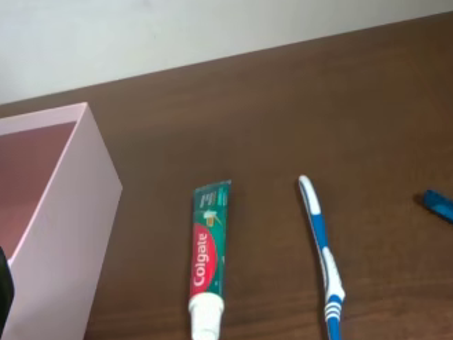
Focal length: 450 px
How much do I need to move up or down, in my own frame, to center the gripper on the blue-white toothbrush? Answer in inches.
5.4 inches down
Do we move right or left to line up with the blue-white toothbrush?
Right
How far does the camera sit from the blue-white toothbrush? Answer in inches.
Approx. 10.3 inches
